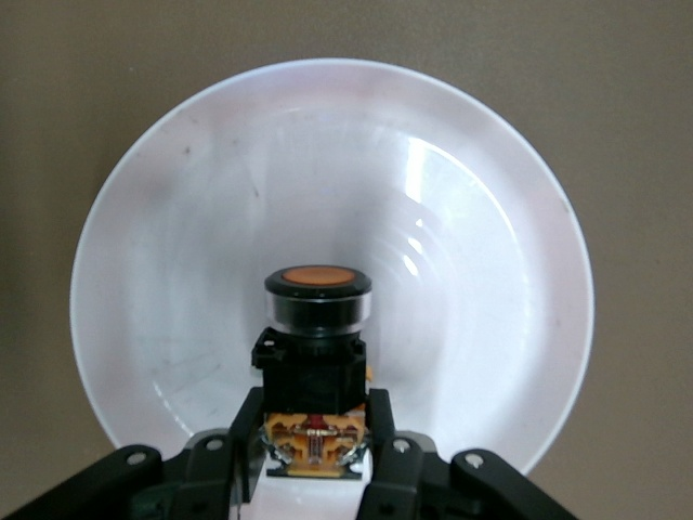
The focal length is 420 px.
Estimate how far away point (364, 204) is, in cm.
15.2
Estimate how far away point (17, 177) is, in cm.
15.0
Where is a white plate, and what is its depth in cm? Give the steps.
Location: (369, 167)
Endpoints: (78, 250), (589, 272)
Apparent span = sqrt((589 - 78)^2 + (272 - 250)^2) = 511 px
Actual span: about 17.6 cm
Distance from the camera = focal length * actual span / apparent span = 420 * 17.6 / 511 = 14.5 cm
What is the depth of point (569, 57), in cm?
14.6
